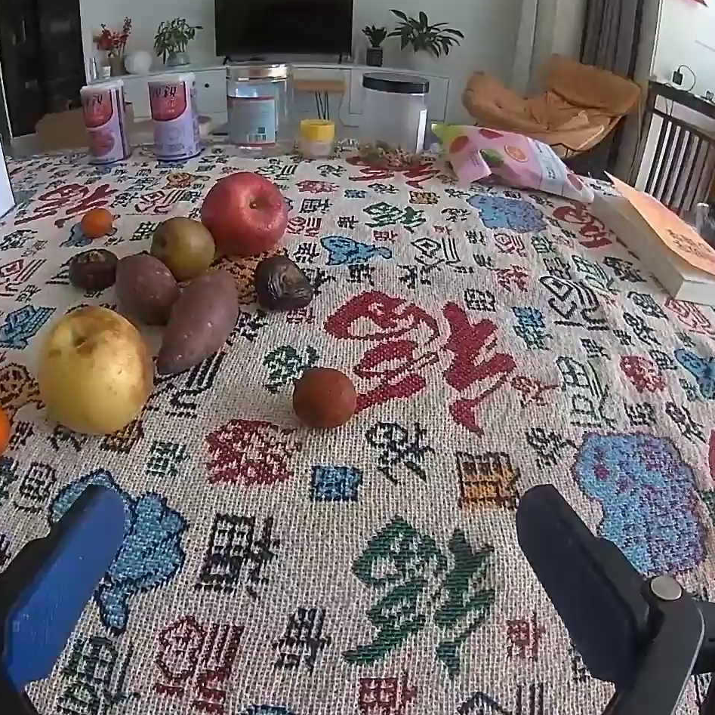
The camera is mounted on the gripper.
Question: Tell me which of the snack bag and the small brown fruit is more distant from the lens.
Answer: the snack bag

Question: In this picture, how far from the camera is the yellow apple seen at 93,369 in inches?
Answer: 7.9 inches

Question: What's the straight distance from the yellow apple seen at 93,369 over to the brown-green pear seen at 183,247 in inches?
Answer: 5.5 inches

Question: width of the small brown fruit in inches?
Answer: 1.3 inches

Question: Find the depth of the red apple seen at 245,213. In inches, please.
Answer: 13.0 inches

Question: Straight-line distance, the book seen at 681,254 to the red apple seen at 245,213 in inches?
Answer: 15.9 inches

